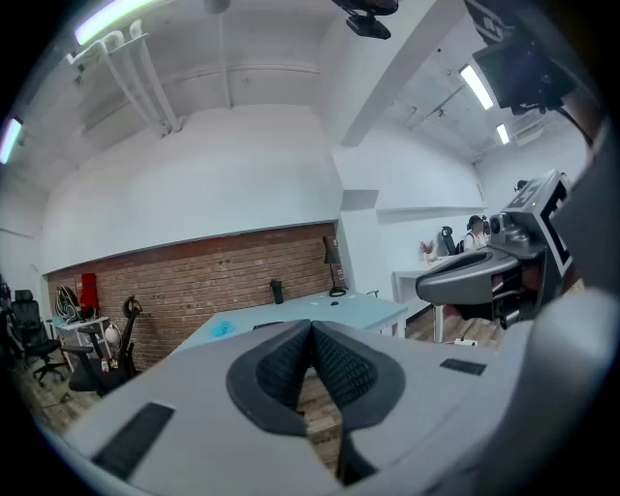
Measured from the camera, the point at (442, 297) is 13cm away.
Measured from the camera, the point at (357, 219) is 137cm away.
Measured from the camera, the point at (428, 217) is 200cm away.
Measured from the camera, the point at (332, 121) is 131cm away.
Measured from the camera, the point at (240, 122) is 128cm away.
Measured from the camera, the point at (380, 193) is 159cm away.
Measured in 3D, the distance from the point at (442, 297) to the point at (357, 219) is 131cm.
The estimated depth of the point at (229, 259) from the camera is 119cm.
